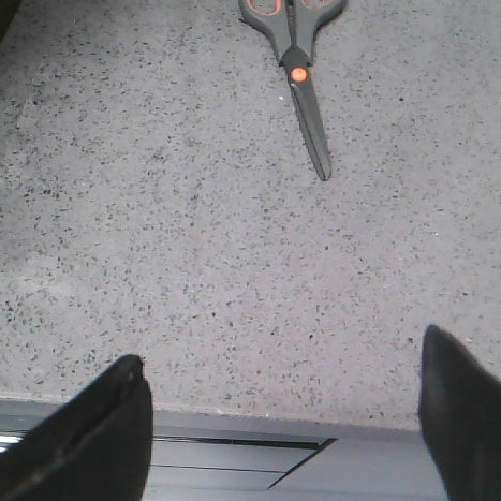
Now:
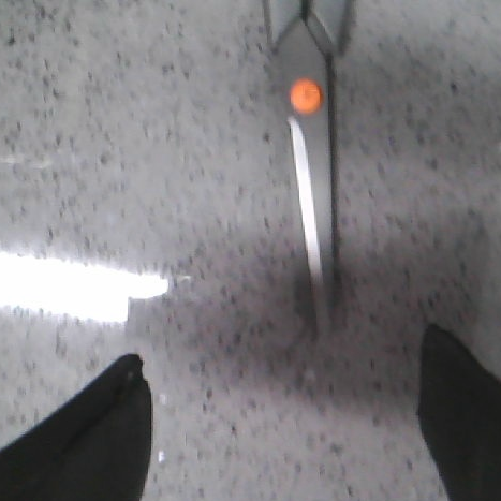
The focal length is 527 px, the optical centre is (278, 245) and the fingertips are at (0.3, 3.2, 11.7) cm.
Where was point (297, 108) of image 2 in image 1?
[294, 79]
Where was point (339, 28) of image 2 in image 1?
[311, 49]
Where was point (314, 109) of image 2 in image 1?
[304, 79]
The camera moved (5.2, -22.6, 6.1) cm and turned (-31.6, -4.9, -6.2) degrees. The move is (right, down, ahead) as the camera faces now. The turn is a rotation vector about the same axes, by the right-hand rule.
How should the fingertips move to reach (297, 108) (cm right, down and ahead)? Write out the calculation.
Match in image 1: (294, 79)
Lens distortion: small
Corrected for the turn = (294, 79) rotated by (31.6, 4.9, 6.2) degrees = (406, -359)
Disparity in y = -359 - 108 = -467 px
Pixels from centre = -359 - 245 = -604 px
Depth = (focal length × move down - pixels from centre × move ahead) / disparity = (527 × (-22.6) - (-604) × 6.1) / (-467) = (-11910.2 - (-3684.4)) / (-467) = -8225.8 / (-467) = 17.6 cm
Right of the camera = (x - centre x) × depth / focal length = (297 - 278) × 17.6 / 527 = 0.6 cm
Down from the camera = (y - centre y) × depth / focal length = (108 - 245) × 17.6 / 527 = -4.6 cm
From the fingertips = (right, down, depth) - fingertips = (0.6, -4.6, 17.6) - (0.3, 3.2, 11.7) = (0.3, -7.8, 5.9) cm
Would closing now pinch that exact spot? no
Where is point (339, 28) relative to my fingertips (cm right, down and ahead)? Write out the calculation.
Match in image 1: (311, 49)
Lens distortion: small
Corrected for the turn = (311, 49) rotated by (31.6, 4.9, 6.2) degrees = (442, -424)
Disparity in y = -424 - 28 = -452 px
Pixels from centre = -424 - 245 = -669 px
Depth = (focal length × move down - pixels from centre × move ahead) / disparity = (527 × (-22.6) - (-669) × 6.1) / (-452) = (-11910.2 - (-4080.9)) / (-452) = -7829.3 / (-452) = 17.3 cm
Right of the camera = (x - centre x) × depth / focal length = (339 - 278) × 17.3 / 527 = 2.0 cm
Down from the camera = (y - centre y) × depth / focal length = (28 - 245) × 17.3 / 527 = -7.1 cm
From the fingertips = (right, down, depth) - fingertips = (2.0, -7.1, 17.3) - (0.3, 3.2, 11.7) = (1.7, -10.3, 5.6) cm
Would closing now pinch that exact spot? no
